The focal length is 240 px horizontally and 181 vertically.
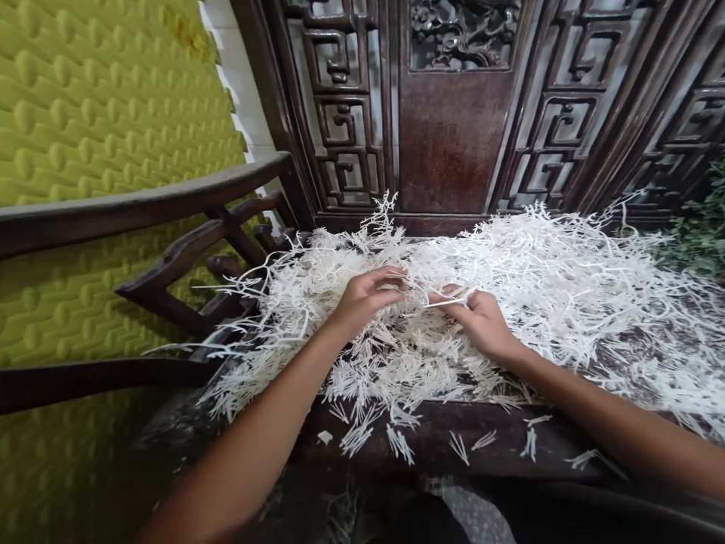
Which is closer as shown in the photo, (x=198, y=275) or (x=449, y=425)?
(x=449, y=425)

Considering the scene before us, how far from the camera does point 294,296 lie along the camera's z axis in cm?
33.6

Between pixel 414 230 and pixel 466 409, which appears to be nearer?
pixel 466 409

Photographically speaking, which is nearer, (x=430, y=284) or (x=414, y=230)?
(x=430, y=284)

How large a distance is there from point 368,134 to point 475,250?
1.075ft

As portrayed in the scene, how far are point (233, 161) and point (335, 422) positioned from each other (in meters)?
0.60

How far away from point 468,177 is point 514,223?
14.8 centimetres

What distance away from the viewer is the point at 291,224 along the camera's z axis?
51.6 cm

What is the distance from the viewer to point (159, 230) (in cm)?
38.6

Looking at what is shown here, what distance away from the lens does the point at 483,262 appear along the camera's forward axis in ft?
1.28

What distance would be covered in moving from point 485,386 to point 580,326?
0.563ft

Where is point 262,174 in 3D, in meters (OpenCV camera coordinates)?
(-0.151, -0.201, 0.402)

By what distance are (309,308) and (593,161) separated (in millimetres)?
583

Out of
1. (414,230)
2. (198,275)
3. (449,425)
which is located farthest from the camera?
(414,230)

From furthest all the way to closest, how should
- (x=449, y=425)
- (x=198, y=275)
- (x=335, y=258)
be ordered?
(x=198, y=275) → (x=335, y=258) → (x=449, y=425)

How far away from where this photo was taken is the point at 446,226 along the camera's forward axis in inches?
20.40

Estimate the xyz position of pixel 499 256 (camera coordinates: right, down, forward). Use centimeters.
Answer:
(24.3, -3.6, 38.7)

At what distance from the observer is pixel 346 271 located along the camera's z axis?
0.40m

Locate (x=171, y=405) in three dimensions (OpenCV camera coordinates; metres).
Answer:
(-0.213, 0.201, 0.307)

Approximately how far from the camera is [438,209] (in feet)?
1.61

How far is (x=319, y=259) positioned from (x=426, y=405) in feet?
0.97

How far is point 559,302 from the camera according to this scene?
0.948 feet

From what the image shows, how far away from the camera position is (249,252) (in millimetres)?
389
